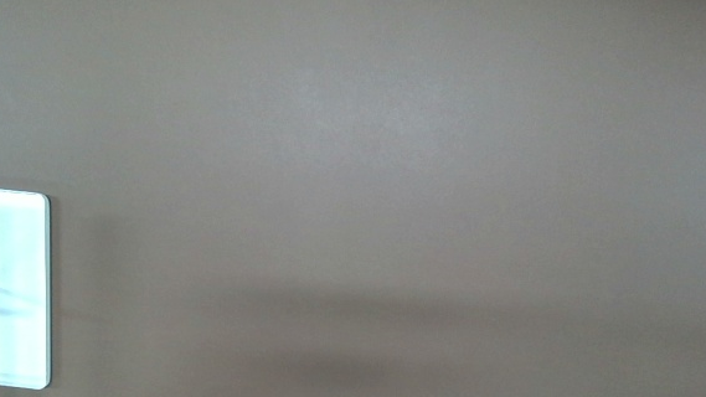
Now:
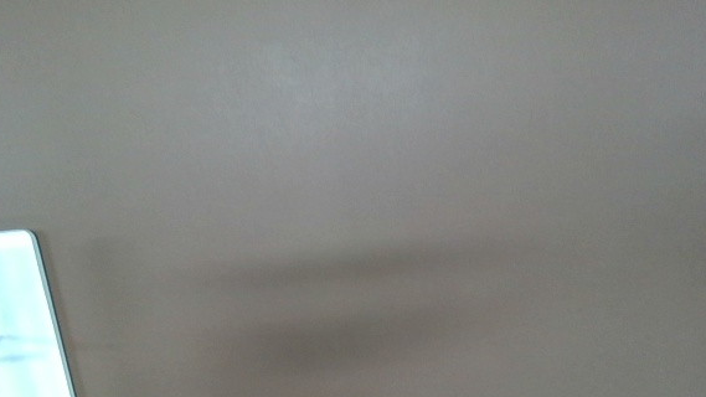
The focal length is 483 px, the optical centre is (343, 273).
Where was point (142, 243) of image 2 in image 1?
[145, 227]
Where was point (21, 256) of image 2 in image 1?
[32, 216]
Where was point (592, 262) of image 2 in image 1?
[569, 331]
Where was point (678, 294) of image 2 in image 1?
[648, 379]
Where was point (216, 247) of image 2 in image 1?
[214, 245]
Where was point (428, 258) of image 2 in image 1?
[412, 295]
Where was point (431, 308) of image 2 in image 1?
[406, 344]
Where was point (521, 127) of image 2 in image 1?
[523, 189]
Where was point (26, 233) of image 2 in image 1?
[41, 197]
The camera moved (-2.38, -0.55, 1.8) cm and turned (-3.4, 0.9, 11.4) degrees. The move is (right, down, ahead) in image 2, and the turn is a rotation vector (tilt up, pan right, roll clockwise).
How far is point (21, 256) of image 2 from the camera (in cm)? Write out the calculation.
In image 1: (32, 216)
Lens distortion: small
With the camera's turn undone = (32, 216) rotated by (3.4, -0.9, -11.4) degrees = (12, 251)
Shift in x = 12 - 21 = -9 px, too small to triangulate
Depth by eye ≈ 52.7 cm
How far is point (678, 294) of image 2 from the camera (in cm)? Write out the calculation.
In image 1: (648, 379)
Lens distortion: small
With the camera's turn undone = (648, 379) rotated by (3.4, -0.9, -11.4) degrees = (647, 288)
Shift in x = 647 - 678 = -31 px
Pixels from centre = 647 - 343 = 304 px
Depth = (focal length × move right - pixels from centre × move ahead) / shift = (483 × (-2.38) - 304 × 1.8) / (-31) = (-1149.54 - 547.2) / (-31) = -1696.74 / (-31) = 54.7 cm
